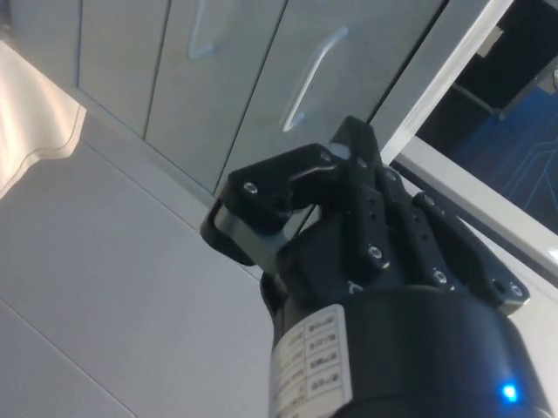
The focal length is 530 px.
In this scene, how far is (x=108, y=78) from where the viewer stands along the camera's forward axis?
0.436m

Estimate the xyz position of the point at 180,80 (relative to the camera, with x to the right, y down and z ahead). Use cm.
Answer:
(-7.4, -10.1, 39.0)

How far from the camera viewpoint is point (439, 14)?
26.2cm

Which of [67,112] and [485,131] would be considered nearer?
[67,112]

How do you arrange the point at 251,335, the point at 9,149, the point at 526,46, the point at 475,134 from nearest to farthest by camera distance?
the point at 9,149, the point at 251,335, the point at 526,46, the point at 475,134

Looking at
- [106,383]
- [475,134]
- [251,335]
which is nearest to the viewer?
[106,383]

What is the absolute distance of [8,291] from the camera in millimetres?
1243

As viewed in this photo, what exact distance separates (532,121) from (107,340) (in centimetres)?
206.7

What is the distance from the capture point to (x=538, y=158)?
235.2 centimetres

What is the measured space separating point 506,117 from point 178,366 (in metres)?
1.903

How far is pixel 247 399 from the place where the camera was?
124.2 cm

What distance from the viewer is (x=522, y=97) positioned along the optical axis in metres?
2.260

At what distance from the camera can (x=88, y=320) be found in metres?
1.249

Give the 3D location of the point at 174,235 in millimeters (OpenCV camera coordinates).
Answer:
(-269, 44, 1351)

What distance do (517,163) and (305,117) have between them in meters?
2.234

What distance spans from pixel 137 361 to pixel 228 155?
958mm

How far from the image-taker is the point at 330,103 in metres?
0.329

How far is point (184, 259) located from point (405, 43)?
3.652 feet

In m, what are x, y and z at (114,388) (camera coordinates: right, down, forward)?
(-0.375, 0.387, 1.209)

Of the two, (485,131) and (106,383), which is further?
(485,131)

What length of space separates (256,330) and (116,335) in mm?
330

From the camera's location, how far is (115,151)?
1.405m

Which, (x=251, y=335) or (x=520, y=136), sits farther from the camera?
(x=520, y=136)
